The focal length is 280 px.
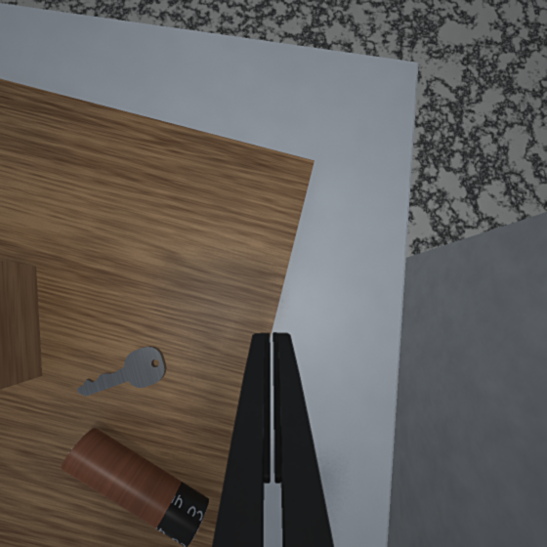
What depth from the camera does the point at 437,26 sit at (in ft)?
4.04

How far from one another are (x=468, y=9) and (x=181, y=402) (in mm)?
1915

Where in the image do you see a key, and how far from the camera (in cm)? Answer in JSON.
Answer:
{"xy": [131, 372], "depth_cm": 13.8}

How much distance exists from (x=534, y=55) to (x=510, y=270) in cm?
149.8

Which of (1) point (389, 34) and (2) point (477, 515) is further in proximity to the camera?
(1) point (389, 34)

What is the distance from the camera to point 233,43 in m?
0.17

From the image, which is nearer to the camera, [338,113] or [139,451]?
[139,451]

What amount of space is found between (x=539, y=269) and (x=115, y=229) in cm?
50.4

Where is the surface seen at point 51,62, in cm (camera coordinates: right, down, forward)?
(-13.0, -12.3, 16.1)

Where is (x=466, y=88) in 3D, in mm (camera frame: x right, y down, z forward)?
(840, -806, 1204)

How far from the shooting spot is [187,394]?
141 mm

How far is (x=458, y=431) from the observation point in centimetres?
48.8

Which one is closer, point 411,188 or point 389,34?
point 411,188

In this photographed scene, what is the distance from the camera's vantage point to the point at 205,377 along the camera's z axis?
14.2 cm

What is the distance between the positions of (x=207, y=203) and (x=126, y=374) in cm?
9.7

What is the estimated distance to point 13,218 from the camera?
0.15 m

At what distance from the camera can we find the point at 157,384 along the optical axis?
0.14m

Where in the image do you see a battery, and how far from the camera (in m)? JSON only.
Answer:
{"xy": [137, 485], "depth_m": 0.120}

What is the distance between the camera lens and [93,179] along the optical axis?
0.15m
